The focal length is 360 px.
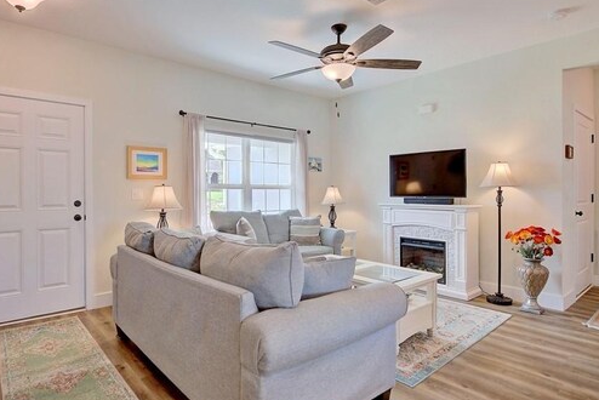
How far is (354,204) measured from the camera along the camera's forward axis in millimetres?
5638

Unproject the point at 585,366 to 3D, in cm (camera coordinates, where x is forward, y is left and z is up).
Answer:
(252, -189, -111)

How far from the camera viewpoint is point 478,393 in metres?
2.16

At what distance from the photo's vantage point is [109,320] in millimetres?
3183

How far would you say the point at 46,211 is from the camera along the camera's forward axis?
10.6 feet

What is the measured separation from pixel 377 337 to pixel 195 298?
0.94m

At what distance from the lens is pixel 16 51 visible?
3.04 metres

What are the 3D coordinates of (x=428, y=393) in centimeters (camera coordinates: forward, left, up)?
(214, -74, -112)

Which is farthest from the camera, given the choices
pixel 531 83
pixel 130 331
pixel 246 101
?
pixel 246 101

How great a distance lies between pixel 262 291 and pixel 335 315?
0.34 metres

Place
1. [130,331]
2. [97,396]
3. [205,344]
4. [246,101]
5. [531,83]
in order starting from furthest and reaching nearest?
[246,101]
[531,83]
[130,331]
[97,396]
[205,344]

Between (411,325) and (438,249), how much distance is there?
185 centimetres

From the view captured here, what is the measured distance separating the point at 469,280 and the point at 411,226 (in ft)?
2.88

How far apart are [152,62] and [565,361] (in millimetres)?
4545

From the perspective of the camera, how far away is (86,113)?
3.42 metres

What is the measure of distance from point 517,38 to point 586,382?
3.07m

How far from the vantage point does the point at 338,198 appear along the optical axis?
5.35 m

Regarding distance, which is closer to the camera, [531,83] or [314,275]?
[314,275]

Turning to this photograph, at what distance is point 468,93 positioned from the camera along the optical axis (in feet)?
14.3

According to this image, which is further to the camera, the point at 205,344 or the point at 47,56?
the point at 47,56

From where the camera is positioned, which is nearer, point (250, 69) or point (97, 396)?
point (97, 396)

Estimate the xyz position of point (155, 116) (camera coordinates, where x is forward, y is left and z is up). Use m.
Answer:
(3.90, 1.62, 0.93)

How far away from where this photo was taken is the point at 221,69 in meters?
4.33
